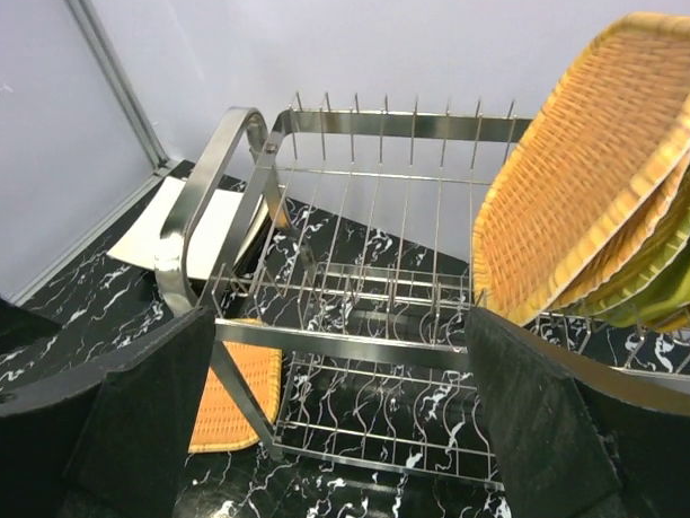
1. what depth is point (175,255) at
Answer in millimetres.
288 mm
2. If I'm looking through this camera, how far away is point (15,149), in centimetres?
76.1 cm
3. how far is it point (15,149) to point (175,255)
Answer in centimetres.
69.0 cm
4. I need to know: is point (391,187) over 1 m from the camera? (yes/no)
No
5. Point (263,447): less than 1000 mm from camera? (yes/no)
Yes
